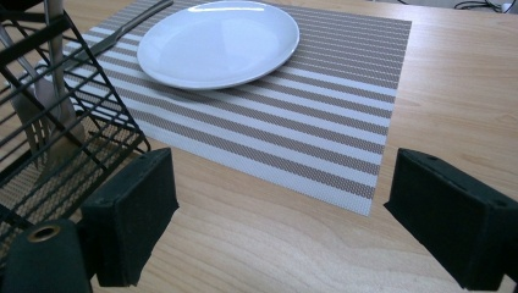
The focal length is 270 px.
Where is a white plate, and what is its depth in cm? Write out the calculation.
Position in the image: (224, 42)
Opposite edges: (138, 58), (299, 31)
Apparent size = √((299 - 138)² + (58 - 31)²) = 163 px
Real size ≈ 19.7 cm
Distance = focal length × real size / apparent size = 270 × 19.7 / 163 = 32.6 cm
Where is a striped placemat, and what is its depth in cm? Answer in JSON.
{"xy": [292, 127], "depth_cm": 25.1}
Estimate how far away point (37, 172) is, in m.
0.239
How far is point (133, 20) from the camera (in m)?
0.406
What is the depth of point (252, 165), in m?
0.229
